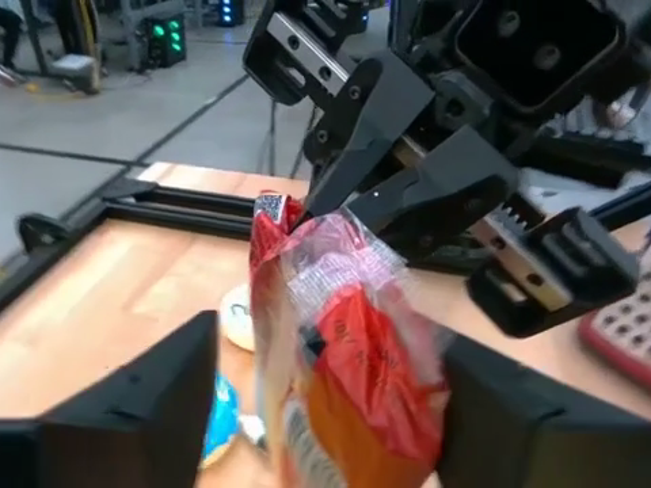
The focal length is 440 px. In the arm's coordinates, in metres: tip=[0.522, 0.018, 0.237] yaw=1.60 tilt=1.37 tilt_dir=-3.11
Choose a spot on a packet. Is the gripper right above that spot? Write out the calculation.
Packet: at (354, 354)
Where the gripper would land: (304, 325)
Gap right in the picture ≈ 0.007 m
Gap up in the picture ≈ -0.022 m
Picture right, in the arm's axes = (cos(yaw), sin(yaw)) = (cos(1.60), sin(1.60)) = (-0.029, 1.000)
Picture up, in the arm's axes = (-sin(yaw), cos(yaw)) = (-1.000, -0.029)
Move = gap right × picture right + gap up × picture up = 0.007 × (-0.029, 1.000) + (-0.022) × (-1.000, -0.029) = (0.022, 0.008) m
New position = tip + move = (0.522, 0.018) + (0.022, 0.008) = (0.544, 0.026) m
Distance to move = √(0.022² + 0.008²) = 0.023 m
Lined up (within 0.02 m)? 0.023 ≥ 0.02, so no
